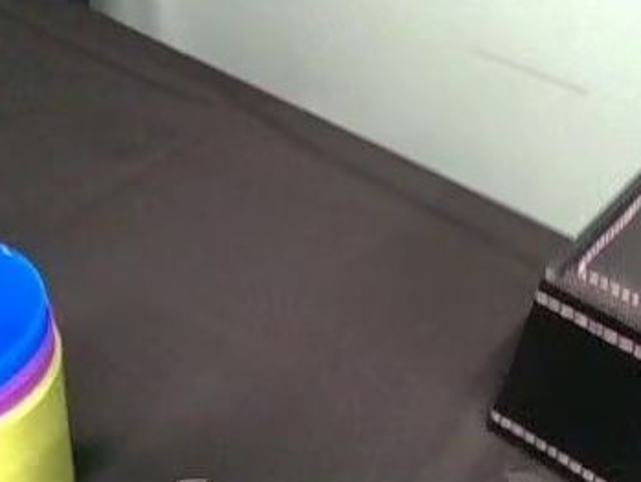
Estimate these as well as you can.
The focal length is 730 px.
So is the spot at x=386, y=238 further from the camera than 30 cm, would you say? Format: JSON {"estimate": true}
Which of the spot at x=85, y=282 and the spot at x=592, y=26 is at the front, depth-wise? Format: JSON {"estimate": "spot at x=85, y=282"}
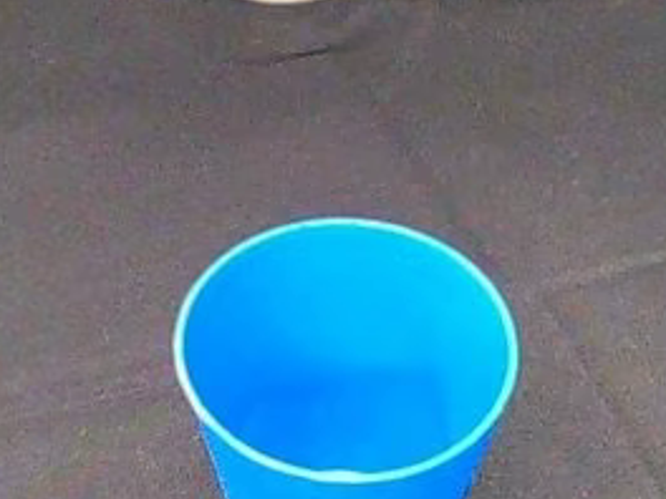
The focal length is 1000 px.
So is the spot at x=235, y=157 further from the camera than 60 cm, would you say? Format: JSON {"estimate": false}
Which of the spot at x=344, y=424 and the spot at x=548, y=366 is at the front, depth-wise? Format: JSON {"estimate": "spot at x=344, y=424"}
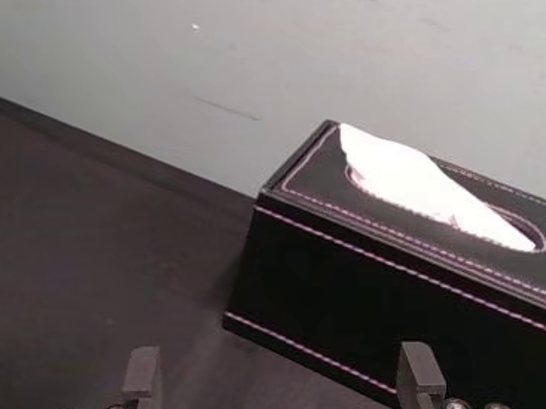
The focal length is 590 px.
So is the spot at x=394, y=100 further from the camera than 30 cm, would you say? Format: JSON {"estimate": true}
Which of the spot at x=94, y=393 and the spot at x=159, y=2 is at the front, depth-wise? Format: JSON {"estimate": "spot at x=94, y=393"}
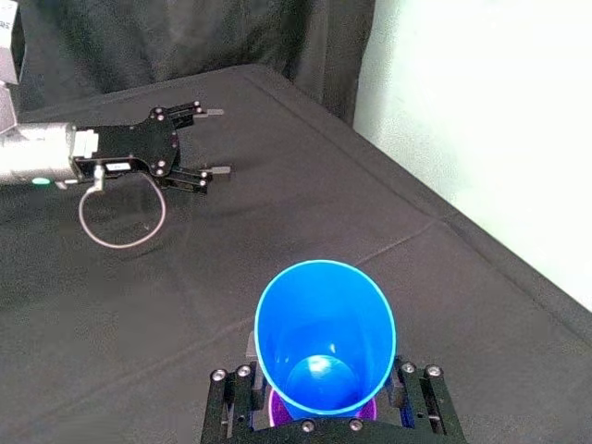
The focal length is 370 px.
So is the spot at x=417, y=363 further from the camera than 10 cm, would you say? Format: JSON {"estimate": true}
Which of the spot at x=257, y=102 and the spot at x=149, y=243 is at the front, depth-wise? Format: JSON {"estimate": "spot at x=149, y=243"}
